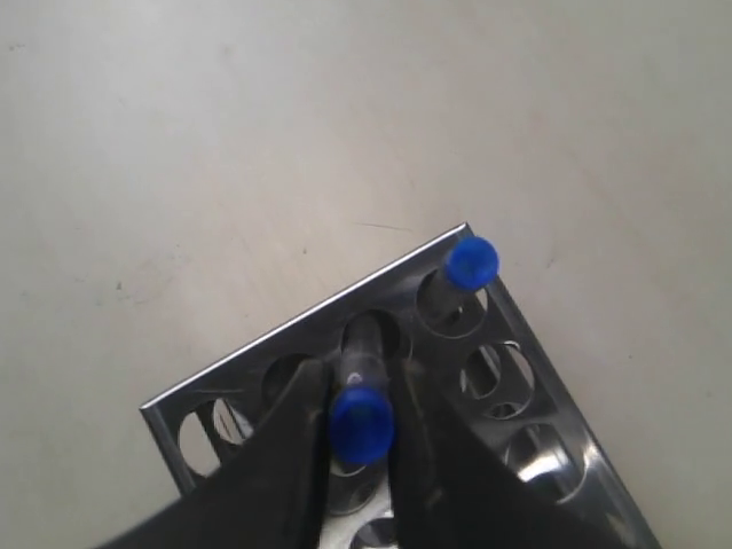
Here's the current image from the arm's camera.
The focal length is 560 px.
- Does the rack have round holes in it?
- Yes, the rack has round holes in it.
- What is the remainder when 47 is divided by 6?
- Five
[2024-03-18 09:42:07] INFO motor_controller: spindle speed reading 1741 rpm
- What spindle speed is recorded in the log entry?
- 1741 rpm
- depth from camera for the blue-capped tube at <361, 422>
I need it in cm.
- approx. 10.8 centimetres
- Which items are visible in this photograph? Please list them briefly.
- Tubes, a rack, gripper fingers and a pale surface.
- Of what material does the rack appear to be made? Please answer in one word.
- Metal
